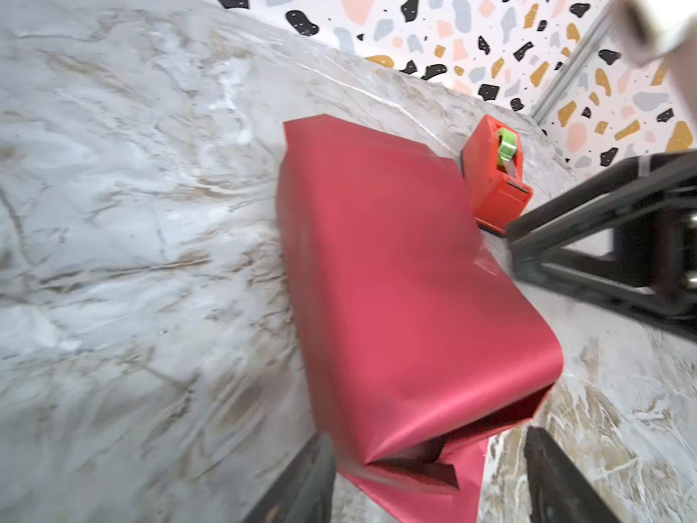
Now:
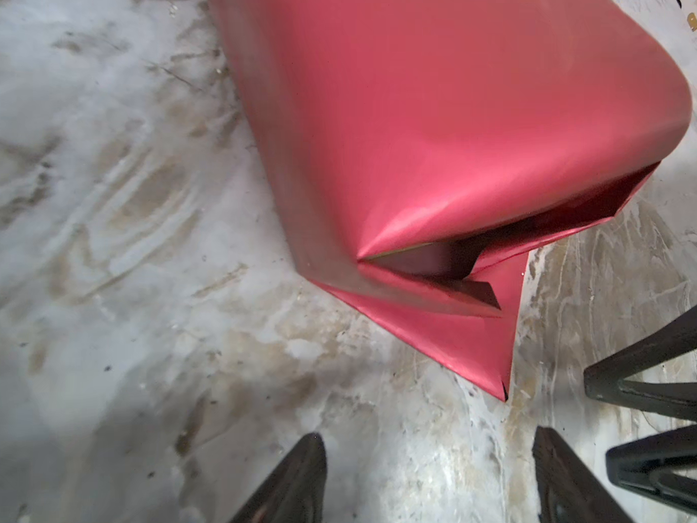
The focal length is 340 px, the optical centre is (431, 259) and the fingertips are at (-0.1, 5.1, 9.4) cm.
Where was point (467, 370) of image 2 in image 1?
out of view
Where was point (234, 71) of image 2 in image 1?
[297, 320]
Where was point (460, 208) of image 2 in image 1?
[424, 426]
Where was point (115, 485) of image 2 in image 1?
out of view
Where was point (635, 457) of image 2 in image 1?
out of view
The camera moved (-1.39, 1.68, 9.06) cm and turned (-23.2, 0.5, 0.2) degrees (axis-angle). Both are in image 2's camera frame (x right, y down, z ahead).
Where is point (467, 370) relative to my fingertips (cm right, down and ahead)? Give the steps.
In image 1: out of view, so can't triangulate
Depth ≈ 15.3 cm
Right of the camera ≈ 1.6 cm
Down from the camera ≈ 4.7 cm
From the fingertips = (right, down, depth) − fingertips = (1.6, 4.7, 15.3) − (-0.1, 5.1, 9.4) = (1.7, -0.4, 5.9) cm
Between the fingers? no
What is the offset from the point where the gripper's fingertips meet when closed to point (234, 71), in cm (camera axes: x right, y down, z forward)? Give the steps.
In image 1: (297, 320)
Lens distortion: small, but non-square pixels can throw off triangulation
Depth ≈ 13.0 cm
Right of the camera ≈ -7.6 cm
Down from the camera ≈ -6.8 cm
From the fingertips = (right, down, depth) − fingertips = (-7.6, -6.8, 13.0) − (-0.1, 5.1, 9.4) = (-7.5, -11.9, 3.6) cm
Between the fingers? no
